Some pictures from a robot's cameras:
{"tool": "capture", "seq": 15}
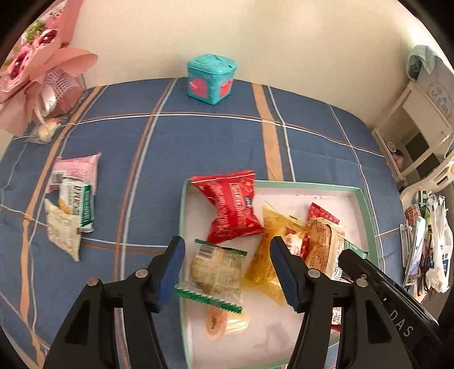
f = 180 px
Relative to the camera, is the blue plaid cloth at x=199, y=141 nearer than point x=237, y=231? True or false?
false

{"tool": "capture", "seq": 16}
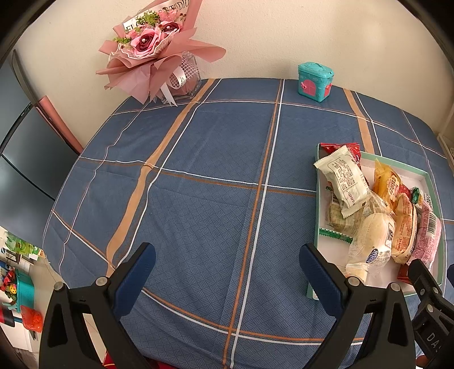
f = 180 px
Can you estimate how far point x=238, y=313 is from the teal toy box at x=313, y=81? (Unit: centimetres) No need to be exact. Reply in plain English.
The segment joining the teal toy box at x=313, y=81 and point x=238, y=313 has a length of 47cm.

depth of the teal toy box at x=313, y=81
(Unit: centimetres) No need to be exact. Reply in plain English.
The picture puts the teal toy box at x=313, y=81 at a depth of 31cm.

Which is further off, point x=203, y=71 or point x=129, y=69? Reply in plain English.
From the camera's viewpoint, the farther of point x=203, y=71 and point x=129, y=69 is point x=203, y=71.

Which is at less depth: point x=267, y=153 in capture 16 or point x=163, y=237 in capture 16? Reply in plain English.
Comparing point x=267, y=153 in capture 16 and point x=163, y=237 in capture 16, the smaller distance from the camera belongs to point x=163, y=237 in capture 16.

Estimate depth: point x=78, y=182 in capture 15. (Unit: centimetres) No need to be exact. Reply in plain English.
Judging by eye, point x=78, y=182 in capture 15 is 16cm from the camera.

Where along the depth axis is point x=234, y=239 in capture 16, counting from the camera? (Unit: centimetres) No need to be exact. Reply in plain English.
Point x=234, y=239 in capture 16 has a depth from the camera of 23cm.

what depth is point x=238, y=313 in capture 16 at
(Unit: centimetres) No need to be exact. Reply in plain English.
Relative to the camera, point x=238, y=313 in capture 16 sits at a depth of 18cm.

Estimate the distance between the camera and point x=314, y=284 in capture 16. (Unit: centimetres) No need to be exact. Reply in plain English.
From where the picture was taken, point x=314, y=284 in capture 16 is about 8cm away.

